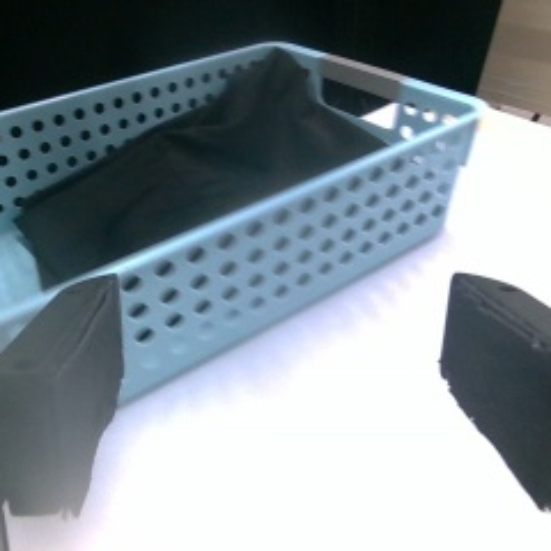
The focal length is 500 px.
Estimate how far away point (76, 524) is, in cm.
20.3
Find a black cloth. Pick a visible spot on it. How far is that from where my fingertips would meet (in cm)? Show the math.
Where the fingertips would meet: pixel (277, 304), depth ≈ 11.2 cm
Black cloth: pixel (265, 138), depth ≈ 36.9 cm
Forward = object depth − fingertip depth = 36.9 − 11.2 = 25.7 cm
Right of the fingertips ≈ 1.1 cm
Down from the fingertips ≈ -10.7 cm
Straight-line distance = √(forward² + right² + down²) = √(25.7² + 1.1² + (-10.7)²) = 27.9 cm
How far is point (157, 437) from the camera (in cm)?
23.0
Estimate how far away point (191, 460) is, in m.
0.220
